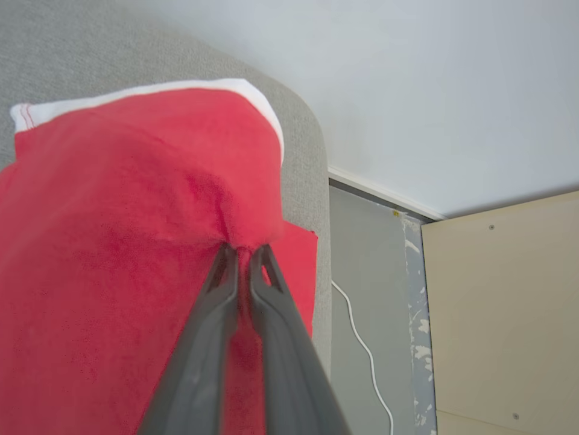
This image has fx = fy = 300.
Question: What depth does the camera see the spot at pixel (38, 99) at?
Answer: 18.8 centimeters

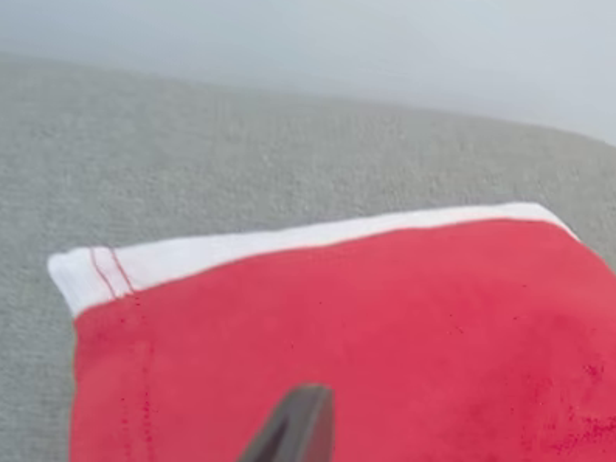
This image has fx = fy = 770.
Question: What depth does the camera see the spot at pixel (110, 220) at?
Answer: 31.5 centimeters

